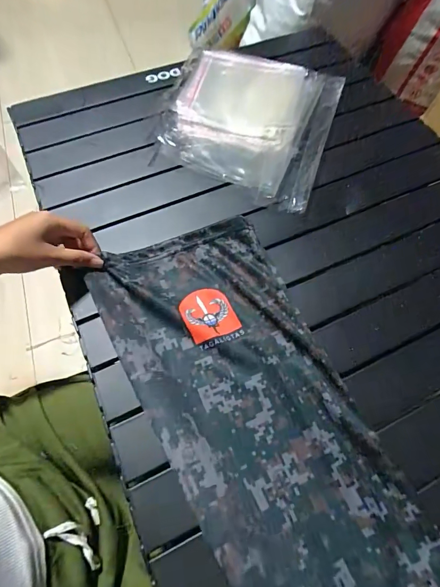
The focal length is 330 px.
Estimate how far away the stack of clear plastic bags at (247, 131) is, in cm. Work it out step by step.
Opposite edges: (164, 98), (323, 147)
Real size ≈ 25.6 cm
Apparent size = sqrt((323 - 164)^2 + (147 - 98)^2) = 166 px
Distance = focal length * real size / apparent size = 330 * 25.6 / 166 = 50.9 cm
